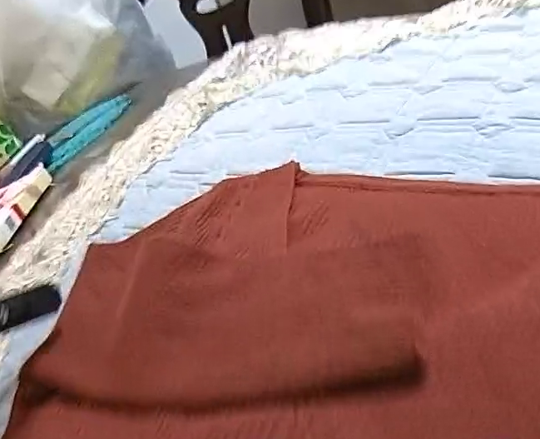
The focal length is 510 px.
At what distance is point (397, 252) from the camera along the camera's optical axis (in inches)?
8.91

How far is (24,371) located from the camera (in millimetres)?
259

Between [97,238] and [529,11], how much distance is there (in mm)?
419

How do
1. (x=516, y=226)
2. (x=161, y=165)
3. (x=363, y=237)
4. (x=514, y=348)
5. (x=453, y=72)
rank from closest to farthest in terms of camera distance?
(x=514, y=348) → (x=516, y=226) → (x=363, y=237) → (x=453, y=72) → (x=161, y=165)

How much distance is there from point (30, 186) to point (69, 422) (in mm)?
423

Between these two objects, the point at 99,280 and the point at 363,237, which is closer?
the point at 363,237

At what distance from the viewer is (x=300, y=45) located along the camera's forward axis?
1.927ft

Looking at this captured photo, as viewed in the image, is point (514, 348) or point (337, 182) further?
point (337, 182)

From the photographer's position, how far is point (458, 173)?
0.860 feet

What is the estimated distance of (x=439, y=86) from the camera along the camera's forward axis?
35.3 cm

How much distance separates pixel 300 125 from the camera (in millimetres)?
386

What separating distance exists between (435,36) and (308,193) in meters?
0.245

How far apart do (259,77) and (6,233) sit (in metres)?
0.319

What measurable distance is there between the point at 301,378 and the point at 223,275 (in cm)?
8.7

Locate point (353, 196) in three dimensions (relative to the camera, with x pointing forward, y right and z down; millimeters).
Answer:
(276, 44, -13)

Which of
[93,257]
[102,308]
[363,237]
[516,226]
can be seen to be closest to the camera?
[516,226]

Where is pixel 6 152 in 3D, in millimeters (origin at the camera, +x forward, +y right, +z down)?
(800, -456, -135)

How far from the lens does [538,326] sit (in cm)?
16.2

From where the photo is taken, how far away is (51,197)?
22.57 inches

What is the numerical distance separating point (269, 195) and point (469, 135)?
123mm

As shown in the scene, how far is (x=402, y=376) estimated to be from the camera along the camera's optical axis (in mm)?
172

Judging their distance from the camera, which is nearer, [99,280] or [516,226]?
[516,226]

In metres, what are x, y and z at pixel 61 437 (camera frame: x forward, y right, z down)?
(0.221, -0.107, 0.099)
